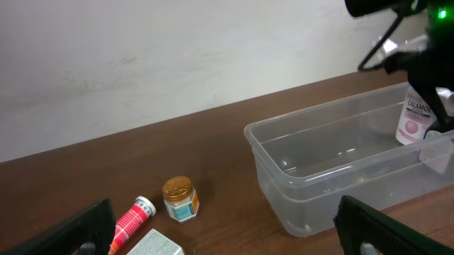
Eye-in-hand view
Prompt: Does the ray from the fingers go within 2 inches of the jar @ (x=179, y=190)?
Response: no

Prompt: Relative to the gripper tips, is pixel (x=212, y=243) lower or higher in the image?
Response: lower

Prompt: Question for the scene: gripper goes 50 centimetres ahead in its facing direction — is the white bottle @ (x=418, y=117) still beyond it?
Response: no

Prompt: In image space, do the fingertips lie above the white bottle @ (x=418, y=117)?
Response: no

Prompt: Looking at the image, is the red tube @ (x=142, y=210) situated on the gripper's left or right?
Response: left

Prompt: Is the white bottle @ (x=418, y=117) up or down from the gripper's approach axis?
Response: down

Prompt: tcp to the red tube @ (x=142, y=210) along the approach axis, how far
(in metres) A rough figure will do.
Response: roughly 0.16 metres

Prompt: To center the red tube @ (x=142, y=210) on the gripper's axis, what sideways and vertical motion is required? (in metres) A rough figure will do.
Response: 0.11 metres left, then 0.16 metres down

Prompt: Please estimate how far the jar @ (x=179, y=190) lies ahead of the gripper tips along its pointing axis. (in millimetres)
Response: roughly 159 millimetres

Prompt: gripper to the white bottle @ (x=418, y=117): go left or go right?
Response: right

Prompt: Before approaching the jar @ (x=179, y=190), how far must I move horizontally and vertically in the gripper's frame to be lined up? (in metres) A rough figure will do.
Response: 0.06 metres left, then 0.13 metres down

